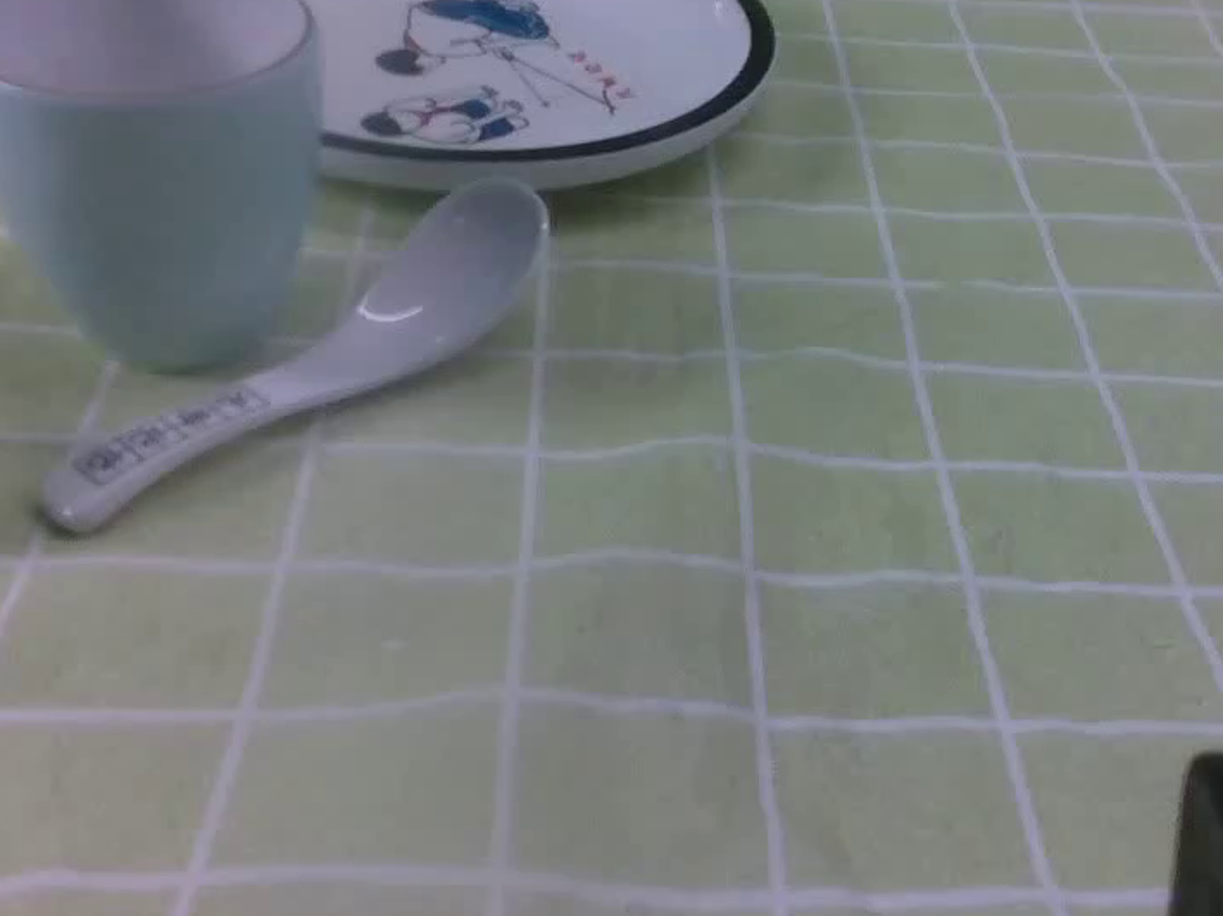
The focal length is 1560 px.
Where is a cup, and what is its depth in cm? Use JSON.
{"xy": [133, 173], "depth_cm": 31.0}
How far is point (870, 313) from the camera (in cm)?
41.1
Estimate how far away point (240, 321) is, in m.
0.353
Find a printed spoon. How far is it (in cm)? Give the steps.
Location: (354, 328)
Edges: (74, 532), (547, 212)
Size in pixels = √((547 − 74)² + (532 − 212)²) = 571 px
True size ≈ 13.2 cm
Distance from the camera = focal length × true size / size in pixels = 1560 × 13.2 / 571 = 36.1 cm
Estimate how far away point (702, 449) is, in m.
0.359
